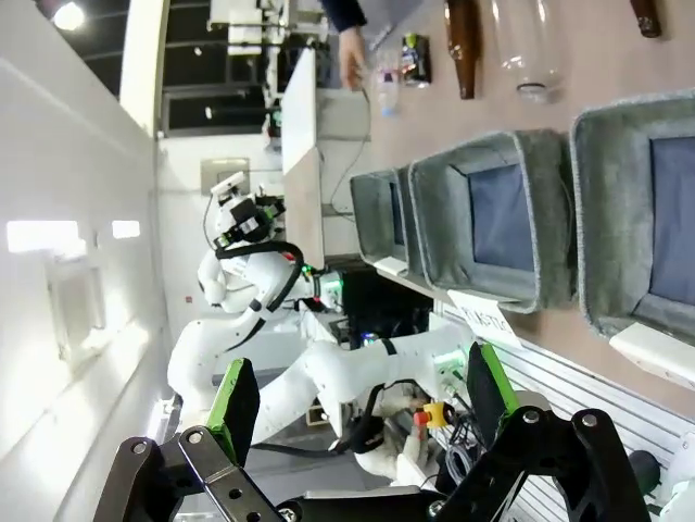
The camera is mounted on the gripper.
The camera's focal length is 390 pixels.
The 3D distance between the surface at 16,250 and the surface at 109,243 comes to 1.69 metres.
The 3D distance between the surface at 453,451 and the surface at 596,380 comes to 0.52 metres.
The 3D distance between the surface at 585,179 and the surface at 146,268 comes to 5.16 metres.
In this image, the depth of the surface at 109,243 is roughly 3.42 metres.
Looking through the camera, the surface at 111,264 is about 3.44 metres away.
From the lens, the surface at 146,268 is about 4.64 metres away.
